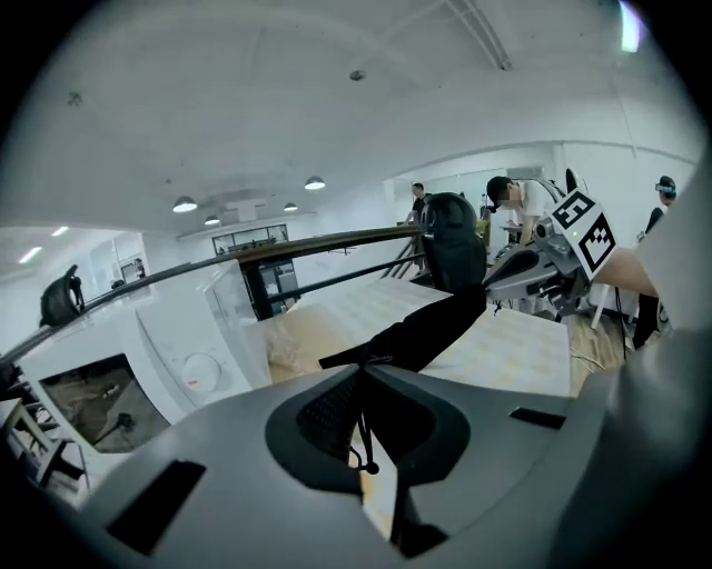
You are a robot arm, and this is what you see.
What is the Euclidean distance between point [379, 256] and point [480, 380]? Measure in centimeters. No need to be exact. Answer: ~257 cm
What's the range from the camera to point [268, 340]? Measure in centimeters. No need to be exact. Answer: ~45 cm
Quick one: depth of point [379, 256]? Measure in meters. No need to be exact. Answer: ~2.73 m
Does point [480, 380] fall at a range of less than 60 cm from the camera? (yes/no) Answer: yes
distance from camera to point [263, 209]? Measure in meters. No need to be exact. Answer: ~5.35 m
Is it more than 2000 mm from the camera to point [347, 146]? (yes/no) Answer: yes
